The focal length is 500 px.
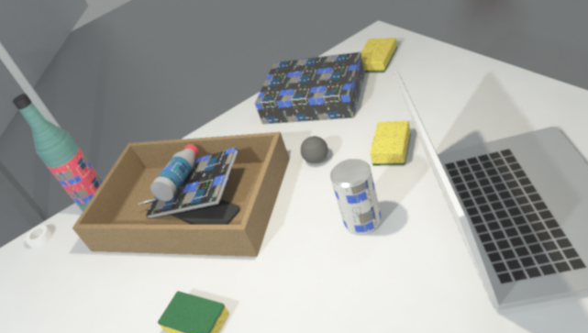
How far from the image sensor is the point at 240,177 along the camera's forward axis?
1.058m

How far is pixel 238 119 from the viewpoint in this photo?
1.233 m

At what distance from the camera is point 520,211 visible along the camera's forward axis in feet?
2.629

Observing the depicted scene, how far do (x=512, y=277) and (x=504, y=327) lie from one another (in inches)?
2.92

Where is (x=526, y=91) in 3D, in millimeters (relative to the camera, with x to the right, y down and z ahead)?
(457, -148, 1030)

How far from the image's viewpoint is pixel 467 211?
2.713 feet

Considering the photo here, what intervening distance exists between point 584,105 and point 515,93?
12.2 centimetres

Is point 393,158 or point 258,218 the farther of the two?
point 393,158

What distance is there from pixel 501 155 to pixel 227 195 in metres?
0.520

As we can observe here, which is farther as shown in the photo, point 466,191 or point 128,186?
point 128,186

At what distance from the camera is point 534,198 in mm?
813

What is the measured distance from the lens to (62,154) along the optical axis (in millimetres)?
994

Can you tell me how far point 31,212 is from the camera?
256.5 centimetres

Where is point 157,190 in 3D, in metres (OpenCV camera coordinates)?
(-0.269, 0.047, 0.961)

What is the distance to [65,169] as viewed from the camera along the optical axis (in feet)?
3.316

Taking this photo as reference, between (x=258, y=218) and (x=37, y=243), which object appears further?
(x=37, y=243)

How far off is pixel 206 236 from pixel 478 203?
0.460 meters

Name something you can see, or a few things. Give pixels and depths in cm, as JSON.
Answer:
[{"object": "ball", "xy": [314, 149], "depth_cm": 99.3}, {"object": "bottle", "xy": [174, 173], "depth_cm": 97.3}, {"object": "book", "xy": [198, 185], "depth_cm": 99.0}]
